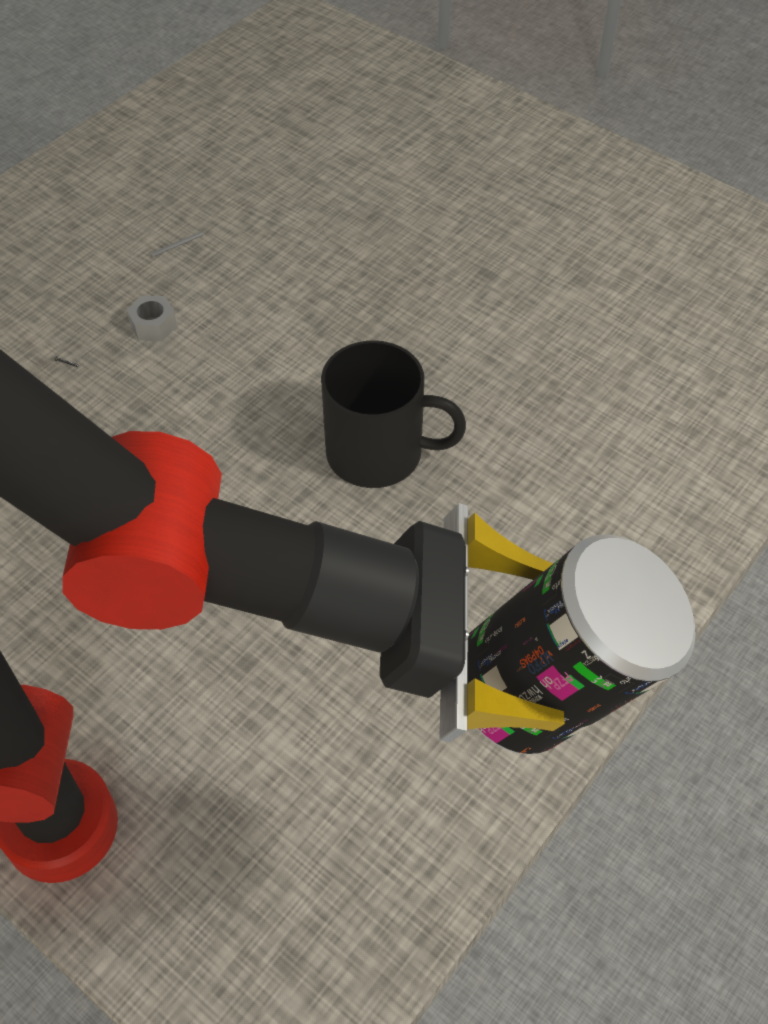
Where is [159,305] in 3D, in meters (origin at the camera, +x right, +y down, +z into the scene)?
(-0.210, -0.193, 1.072)

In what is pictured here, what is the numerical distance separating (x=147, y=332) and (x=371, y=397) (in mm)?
227

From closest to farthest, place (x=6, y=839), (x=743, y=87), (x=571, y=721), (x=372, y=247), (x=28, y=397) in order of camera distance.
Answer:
(x=28, y=397)
(x=571, y=721)
(x=6, y=839)
(x=372, y=247)
(x=743, y=87)

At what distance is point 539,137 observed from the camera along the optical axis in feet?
4.089

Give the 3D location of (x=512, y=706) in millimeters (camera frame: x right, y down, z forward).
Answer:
(59, 89, 526)

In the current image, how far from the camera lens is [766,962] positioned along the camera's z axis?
4.907 ft

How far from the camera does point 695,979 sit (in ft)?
4.866

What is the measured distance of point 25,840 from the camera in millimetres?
755

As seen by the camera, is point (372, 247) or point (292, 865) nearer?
point (292, 865)

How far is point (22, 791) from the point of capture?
65.7cm

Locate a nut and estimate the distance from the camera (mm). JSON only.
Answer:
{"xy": [147, 311], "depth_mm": 1079}

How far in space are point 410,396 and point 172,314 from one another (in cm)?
25.2

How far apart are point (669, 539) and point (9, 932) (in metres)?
1.073

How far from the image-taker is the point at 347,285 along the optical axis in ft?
3.647

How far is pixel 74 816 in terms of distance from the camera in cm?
75.0

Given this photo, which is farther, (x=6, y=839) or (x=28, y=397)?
(x=6, y=839)

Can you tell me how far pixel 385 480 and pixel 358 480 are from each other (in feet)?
0.074

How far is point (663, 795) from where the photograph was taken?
5.342ft
